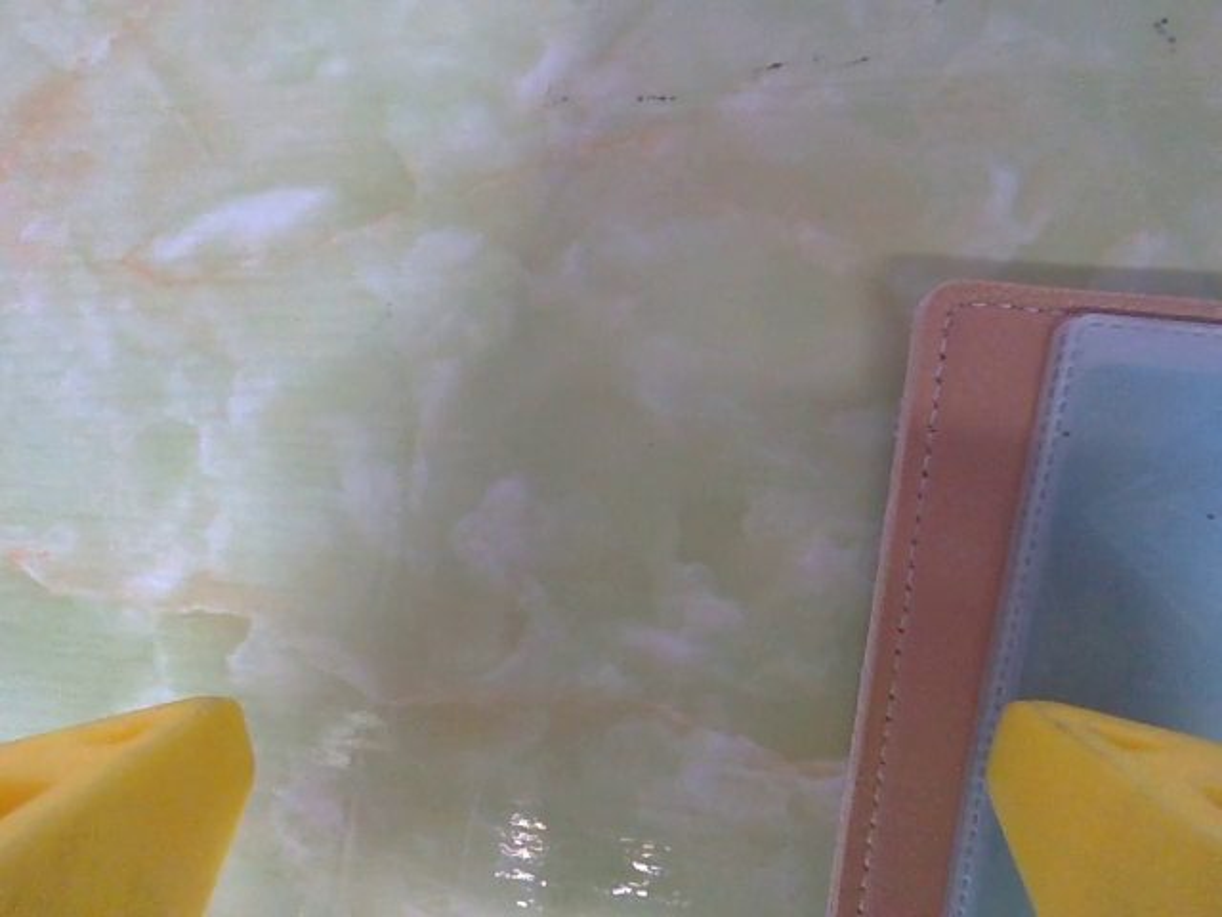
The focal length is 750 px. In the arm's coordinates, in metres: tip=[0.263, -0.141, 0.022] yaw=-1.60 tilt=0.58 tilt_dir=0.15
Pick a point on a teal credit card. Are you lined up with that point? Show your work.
Teal credit card: at (1110, 625)
Where the gripper would land: (629, 672)
Offset right in the image ≈ 0.060 m
Offset up in the image ≈ 0.011 m
Image right, in the arm's axes = (cos(yaw), sin(yaw)) = (cos(-1.60), sin(-1.60)) = (-0.029, -1.000)
Image up, in the arm's axes = (-sin(yaw), cos(yaw)) = (1.000, -0.029)
Move = offset right × image right + offset up × image up = 0.060 × (-0.029, -1.000) + 0.011 × (1.000, -0.029) = (0.009, -0.060) m
New position = tip + move = (0.263, -0.141) + (0.009, -0.060) = (0.272, -0.201) m
Length of the move = √(0.009² + (-0.060)²) = 0.061 m
Lined up (within 0.02 m)? 0.061 ≥ 0.02, so no
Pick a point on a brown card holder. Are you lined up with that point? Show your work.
Brown card holder: at (982, 339)
Where the gripper would land: (629, 672)
Offset right in the image ≈ 0.046 m
Offset up in the image ≈ 0.045 m
Image right, in the arm's axes = (cos(yaw), sin(yaw)) = (cos(-1.60), sin(-1.60)) = (-0.029, -1.000)
Image up, in the arm's axes = (-sin(yaw), cos(yaw)) = (1.000, -0.029)
Move = offset right × image right + offset up × image up = 0.046 × (-0.029, -1.000) + 0.045 × (1.000, -0.029) = (0.044, -0.047) m
New position = tip + move = (0.263, -0.141) + (0.044, -0.047) = (0.307, -0.188) m
Length of the move = √(0.044² + (-0.047)²) = 0.064 m
Lined up (within 0.02 m)? 0.064 ≥ 0.02, so no
